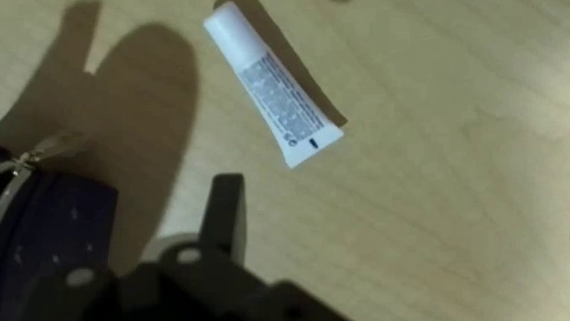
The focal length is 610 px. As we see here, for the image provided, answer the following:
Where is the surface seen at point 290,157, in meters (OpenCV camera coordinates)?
(0.002, -0.001, 0.249)

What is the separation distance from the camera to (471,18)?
0.236 metres

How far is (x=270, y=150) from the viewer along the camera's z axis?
25.2 centimetres

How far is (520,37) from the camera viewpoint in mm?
239

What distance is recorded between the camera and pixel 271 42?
9.35 inches

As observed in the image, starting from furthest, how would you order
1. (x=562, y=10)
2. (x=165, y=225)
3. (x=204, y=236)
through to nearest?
1. (x=165, y=225)
2. (x=562, y=10)
3. (x=204, y=236)

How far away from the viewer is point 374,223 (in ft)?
0.865

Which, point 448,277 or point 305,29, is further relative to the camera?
point 448,277

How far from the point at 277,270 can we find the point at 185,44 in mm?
104

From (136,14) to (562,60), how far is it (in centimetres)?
16.9

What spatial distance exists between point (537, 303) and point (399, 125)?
0.357 feet

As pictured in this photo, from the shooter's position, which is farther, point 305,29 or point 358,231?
point 358,231

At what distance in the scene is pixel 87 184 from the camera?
0.774 ft

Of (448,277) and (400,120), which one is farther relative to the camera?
(448,277)

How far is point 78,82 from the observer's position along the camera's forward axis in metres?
0.240

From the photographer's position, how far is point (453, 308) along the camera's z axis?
278 mm

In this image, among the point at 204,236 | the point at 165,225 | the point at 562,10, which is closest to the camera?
the point at 204,236

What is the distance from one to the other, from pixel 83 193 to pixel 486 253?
17.2 centimetres

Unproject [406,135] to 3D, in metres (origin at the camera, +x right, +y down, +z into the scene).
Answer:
(0.050, -0.011, 0.251)

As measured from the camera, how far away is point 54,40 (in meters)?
0.235

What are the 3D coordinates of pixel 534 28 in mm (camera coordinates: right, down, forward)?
(98, -52, 238)

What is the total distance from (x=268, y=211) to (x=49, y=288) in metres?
0.159

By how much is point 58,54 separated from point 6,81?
0.023 meters
